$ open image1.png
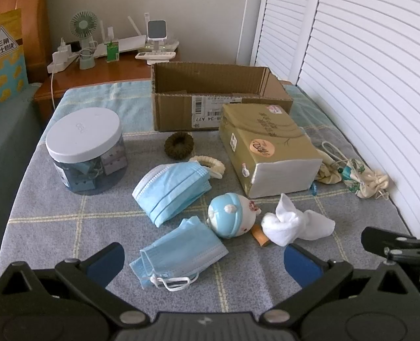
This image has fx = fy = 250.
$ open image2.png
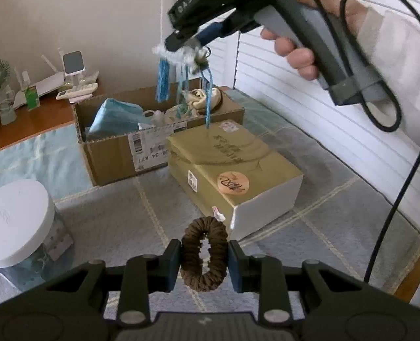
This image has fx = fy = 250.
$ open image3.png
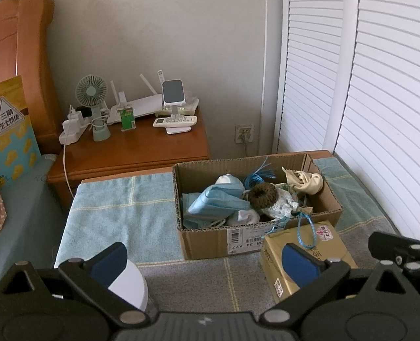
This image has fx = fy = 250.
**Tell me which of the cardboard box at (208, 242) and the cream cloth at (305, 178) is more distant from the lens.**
The cream cloth.

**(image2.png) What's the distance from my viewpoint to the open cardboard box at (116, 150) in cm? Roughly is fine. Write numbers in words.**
Twenty-seven centimetres.

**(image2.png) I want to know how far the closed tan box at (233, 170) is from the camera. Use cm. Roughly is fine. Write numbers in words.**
Twenty-four centimetres.

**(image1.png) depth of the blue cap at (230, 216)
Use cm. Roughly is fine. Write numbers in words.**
Twenty-three centimetres.

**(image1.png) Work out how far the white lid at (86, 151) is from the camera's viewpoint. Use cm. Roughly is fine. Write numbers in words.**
Twenty-four centimetres.

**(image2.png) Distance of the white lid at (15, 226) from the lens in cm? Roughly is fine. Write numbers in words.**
Sixteen centimetres.

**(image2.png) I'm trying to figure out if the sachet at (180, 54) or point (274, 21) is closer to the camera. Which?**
Point (274, 21).

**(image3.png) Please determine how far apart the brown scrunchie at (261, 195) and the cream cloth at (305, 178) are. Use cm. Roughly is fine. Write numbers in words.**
Eight centimetres.

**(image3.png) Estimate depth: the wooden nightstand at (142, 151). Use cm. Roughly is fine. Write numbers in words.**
Sixty-six centimetres.

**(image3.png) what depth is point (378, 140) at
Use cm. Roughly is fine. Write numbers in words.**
Thirty-nine centimetres.

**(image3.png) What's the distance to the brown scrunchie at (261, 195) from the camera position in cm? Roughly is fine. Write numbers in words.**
Thirty-three centimetres.

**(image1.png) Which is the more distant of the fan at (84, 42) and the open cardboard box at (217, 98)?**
The fan.

